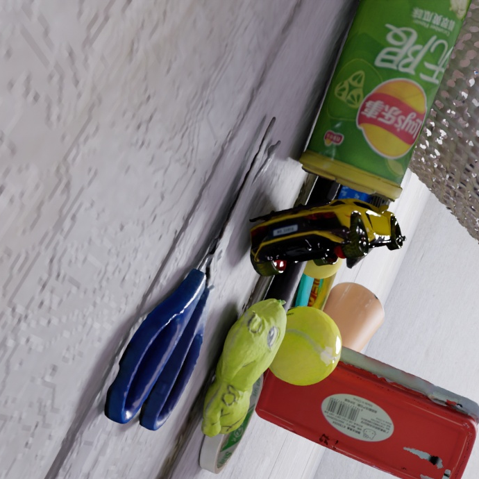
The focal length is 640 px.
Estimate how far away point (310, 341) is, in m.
0.499
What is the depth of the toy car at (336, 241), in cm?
42.2
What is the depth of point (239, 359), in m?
0.411
